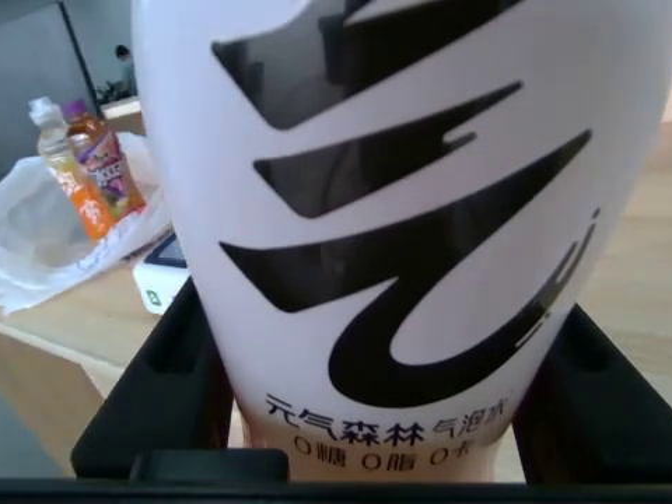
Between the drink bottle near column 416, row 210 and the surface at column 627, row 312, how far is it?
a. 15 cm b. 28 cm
b

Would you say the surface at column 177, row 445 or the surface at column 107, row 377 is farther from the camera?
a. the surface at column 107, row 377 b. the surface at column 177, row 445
a

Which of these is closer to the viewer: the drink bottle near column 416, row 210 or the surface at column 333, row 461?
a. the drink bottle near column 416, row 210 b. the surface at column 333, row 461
a

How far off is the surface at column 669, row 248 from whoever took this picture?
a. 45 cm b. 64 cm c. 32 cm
c

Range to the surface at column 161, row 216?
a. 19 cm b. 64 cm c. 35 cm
b

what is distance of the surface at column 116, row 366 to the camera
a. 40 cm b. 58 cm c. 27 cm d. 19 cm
a

